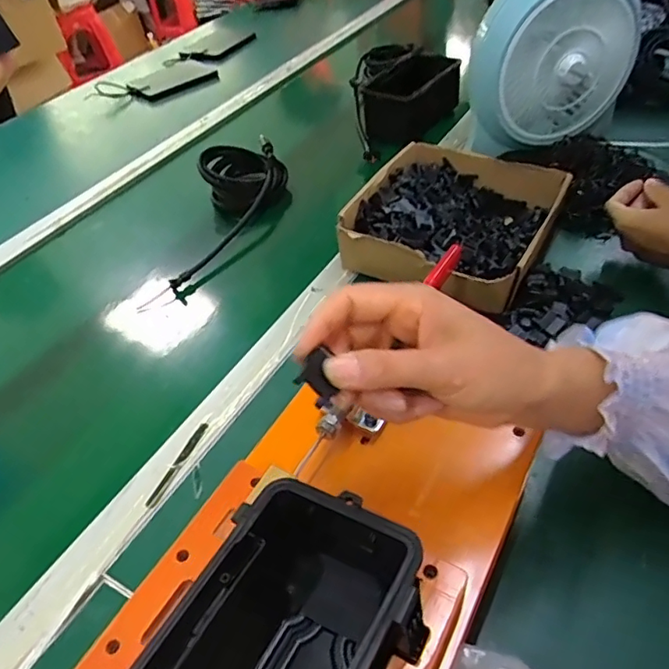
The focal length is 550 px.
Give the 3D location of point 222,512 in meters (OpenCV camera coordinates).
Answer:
(-0.070, 0.111, 0.341)

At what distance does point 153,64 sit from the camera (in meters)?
1.221

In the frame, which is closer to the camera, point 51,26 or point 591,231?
point 591,231

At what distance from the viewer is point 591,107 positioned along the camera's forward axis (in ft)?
2.746

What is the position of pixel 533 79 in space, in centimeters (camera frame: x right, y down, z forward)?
(24.7, -31.5, 68.7)

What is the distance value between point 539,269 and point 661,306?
126 millimetres

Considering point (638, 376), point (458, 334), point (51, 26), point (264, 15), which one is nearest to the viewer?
point (458, 334)

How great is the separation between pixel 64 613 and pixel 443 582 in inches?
11.41

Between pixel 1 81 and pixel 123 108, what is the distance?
0.406 m

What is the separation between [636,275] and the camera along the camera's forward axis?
24.79 inches

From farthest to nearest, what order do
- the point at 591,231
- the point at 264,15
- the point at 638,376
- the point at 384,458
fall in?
the point at 264,15 > the point at 591,231 > the point at 384,458 > the point at 638,376

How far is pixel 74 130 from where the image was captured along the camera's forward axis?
3.406 ft

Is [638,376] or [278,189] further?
[278,189]

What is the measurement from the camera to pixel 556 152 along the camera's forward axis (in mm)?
744

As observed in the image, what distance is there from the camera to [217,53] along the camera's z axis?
1.221 meters

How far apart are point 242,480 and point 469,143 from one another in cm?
67.1

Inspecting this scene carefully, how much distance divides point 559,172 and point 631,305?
0.623ft

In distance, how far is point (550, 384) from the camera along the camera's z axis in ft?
0.982

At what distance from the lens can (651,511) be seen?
0.406 metres

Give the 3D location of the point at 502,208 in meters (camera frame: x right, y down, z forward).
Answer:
(0.218, -0.163, 0.714)

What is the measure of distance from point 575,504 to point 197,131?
880mm

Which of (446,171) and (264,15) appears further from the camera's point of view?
(264,15)

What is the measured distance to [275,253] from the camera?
1.295m
